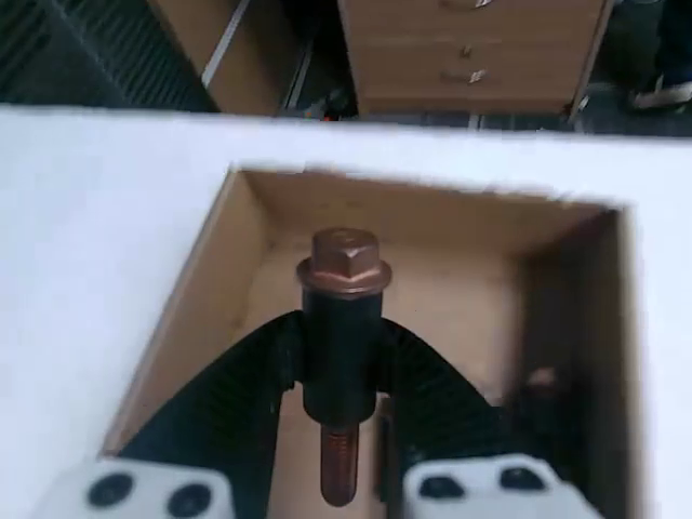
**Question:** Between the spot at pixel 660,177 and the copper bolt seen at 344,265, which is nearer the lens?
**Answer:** the copper bolt seen at 344,265

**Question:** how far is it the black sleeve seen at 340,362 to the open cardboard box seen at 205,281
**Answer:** 8.9 centimeters

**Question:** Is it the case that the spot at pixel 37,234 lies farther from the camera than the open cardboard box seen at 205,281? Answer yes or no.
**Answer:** yes

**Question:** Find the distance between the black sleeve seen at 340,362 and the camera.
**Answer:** 12.3 centimeters

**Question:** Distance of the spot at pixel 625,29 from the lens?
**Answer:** 131.9 centimeters

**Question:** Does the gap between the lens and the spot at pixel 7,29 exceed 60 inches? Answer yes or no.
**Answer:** no

